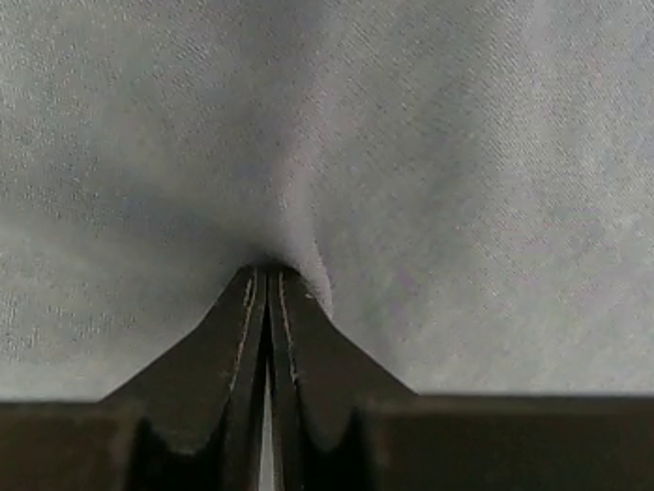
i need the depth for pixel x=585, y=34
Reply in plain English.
About 13.9 cm from the camera.

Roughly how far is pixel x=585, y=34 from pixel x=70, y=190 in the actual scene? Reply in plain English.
My estimate is 9.9 cm.

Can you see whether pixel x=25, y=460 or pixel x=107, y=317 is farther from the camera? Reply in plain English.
My answer is pixel x=107, y=317.

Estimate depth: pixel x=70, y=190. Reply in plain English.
Somewhere near 12.5 cm.

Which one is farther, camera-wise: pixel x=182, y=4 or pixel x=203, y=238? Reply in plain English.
Pixel x=203, y=238 is the farther one.

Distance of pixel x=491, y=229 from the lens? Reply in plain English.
I'd say 15.6 cm.

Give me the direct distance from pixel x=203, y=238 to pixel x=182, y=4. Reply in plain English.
Around 4.4 cm, point to point.

